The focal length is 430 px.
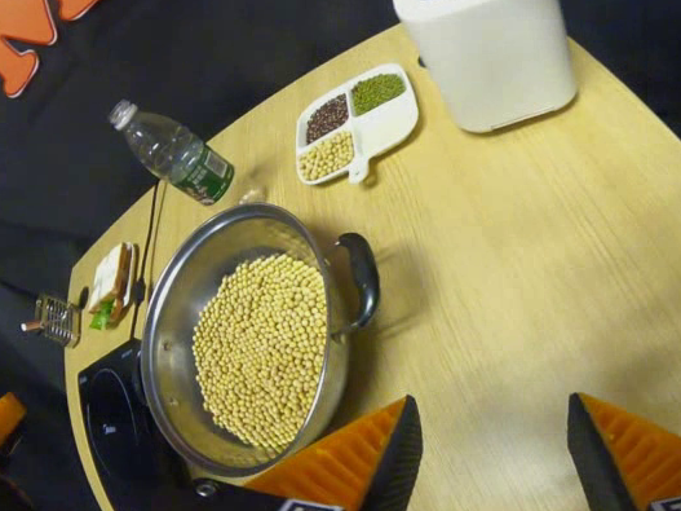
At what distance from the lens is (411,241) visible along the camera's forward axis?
333 mm

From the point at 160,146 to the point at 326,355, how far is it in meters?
0.283

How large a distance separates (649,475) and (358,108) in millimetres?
455

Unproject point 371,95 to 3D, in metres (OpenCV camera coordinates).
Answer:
(0.026, -0.206, 0.444)

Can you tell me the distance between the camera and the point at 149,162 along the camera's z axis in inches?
15.13

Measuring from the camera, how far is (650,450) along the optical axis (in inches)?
3.13

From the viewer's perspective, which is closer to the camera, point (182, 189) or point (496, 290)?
point (496, 290)

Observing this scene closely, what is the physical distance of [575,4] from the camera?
53.7 centimetres

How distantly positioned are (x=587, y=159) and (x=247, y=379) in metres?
0.368

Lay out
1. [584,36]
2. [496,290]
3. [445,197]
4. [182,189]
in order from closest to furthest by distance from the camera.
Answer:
[496,290] < [445,197] < [182,189] < [584,36]

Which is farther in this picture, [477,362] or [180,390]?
[180,390]

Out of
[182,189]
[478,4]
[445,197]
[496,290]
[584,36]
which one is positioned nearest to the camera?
[478,4]

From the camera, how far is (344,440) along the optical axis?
0.411ft

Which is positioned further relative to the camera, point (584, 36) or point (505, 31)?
point (584, 36)

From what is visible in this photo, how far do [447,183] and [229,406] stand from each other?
311mm

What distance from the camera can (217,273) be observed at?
17.42 inches

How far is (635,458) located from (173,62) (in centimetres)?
73.1

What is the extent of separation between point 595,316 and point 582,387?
0.173 ft

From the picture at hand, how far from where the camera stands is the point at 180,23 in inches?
20.16

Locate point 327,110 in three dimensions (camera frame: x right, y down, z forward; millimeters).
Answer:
(-25, -197, 484)

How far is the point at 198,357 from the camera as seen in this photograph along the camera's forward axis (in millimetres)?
423

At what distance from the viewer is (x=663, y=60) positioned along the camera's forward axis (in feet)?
1.852

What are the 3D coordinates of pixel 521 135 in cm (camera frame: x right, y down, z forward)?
(14.8, -11.7, 31.2)
